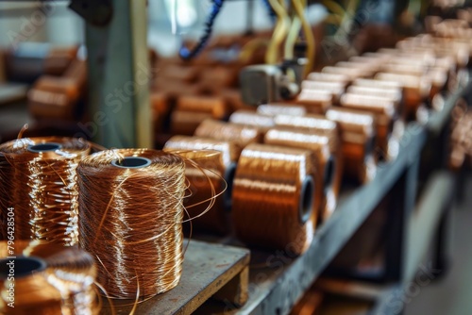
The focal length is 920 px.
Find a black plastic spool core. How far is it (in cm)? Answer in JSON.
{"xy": [306, 199], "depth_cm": 114.2}
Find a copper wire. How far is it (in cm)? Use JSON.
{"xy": [132, 219], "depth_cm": 84.3}
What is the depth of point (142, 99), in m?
1.176
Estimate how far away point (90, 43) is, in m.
1.164
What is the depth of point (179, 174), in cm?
87.5
